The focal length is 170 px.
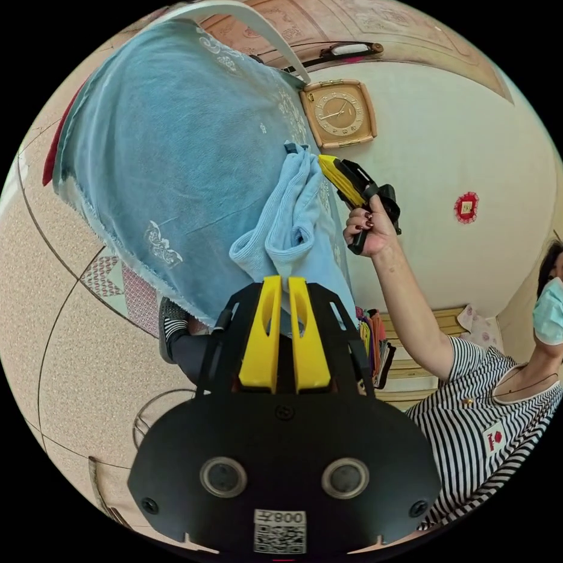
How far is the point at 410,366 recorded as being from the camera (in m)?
1.529

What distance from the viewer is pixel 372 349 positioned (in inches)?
36.03

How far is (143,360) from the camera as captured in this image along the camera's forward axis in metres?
0.502

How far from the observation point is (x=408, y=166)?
2.544 ft

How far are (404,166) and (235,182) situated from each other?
124.7 cm

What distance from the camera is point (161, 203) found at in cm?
17.6

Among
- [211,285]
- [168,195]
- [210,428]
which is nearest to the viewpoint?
[210,428]

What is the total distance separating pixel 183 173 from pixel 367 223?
285 millimetres

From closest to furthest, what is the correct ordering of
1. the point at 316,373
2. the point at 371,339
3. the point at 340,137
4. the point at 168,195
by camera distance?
the point at 316,373, the point at 168,195, the point at 340,137, the point at 371,339

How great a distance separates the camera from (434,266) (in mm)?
1294

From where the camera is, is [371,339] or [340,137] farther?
[371,339]

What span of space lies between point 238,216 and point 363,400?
21.7cm

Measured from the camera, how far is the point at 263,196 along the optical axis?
0.240 m

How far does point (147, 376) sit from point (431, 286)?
251.3 centimetres

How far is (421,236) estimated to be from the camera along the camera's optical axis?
1129mm

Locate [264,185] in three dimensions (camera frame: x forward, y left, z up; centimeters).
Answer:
(24.4, 2.8, 15.2)

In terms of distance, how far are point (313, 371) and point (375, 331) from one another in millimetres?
1183

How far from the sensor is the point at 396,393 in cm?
143.7

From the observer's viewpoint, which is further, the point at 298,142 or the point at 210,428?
the point at 298,142

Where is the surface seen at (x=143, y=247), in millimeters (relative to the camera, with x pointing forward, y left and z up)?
(257, 265, 66)

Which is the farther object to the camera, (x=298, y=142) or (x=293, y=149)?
(x=298, y=142)

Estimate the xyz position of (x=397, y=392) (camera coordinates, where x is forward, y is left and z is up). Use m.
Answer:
(1.442, -1.361, -1.298)

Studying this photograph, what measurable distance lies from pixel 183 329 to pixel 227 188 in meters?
0.583
